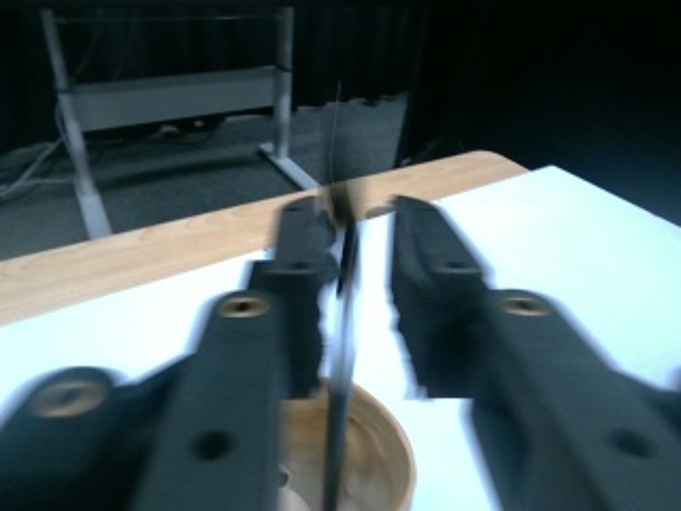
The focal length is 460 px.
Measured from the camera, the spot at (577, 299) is 0.38 metres away.
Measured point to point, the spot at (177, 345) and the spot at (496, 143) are 1.17 metres apart.
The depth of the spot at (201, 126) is 2.09 metres.
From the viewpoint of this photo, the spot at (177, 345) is 0.29 metres away.
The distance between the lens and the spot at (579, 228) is 0.47 metres.
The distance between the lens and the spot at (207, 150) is 1.97 metres.
